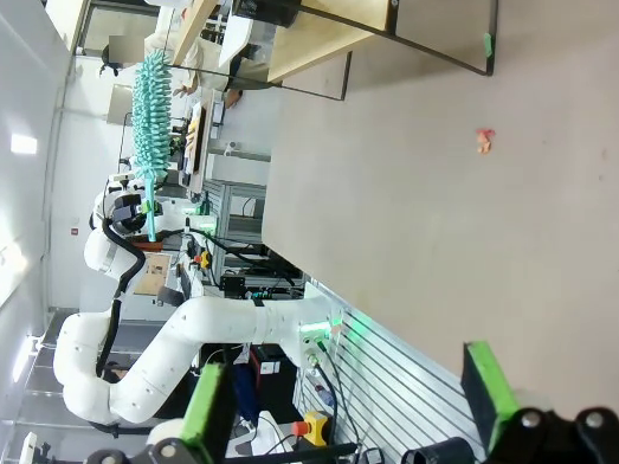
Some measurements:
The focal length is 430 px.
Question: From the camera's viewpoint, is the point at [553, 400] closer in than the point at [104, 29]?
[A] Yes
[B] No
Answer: [A]

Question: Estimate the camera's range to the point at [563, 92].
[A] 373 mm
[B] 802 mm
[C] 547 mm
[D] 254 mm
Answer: [A]

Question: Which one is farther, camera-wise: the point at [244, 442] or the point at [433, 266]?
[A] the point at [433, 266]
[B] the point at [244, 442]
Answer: [B]

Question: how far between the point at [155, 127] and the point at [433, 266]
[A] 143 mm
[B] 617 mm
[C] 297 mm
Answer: [B]

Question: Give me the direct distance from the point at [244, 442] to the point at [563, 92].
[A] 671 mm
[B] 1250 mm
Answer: [B]

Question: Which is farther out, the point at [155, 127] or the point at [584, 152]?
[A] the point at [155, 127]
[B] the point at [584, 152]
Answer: [A]

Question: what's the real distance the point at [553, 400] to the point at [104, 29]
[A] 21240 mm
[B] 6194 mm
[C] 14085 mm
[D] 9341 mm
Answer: [B]

